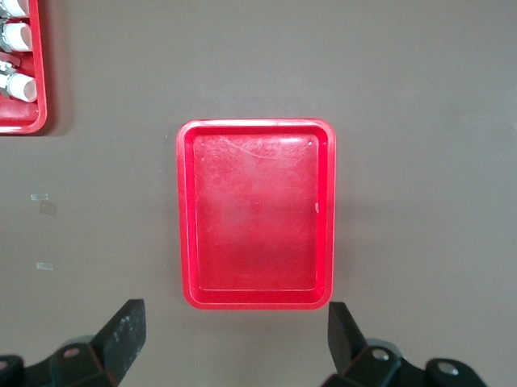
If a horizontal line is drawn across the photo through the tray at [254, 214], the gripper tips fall below it.
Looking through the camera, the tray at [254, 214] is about 0.561 m away.
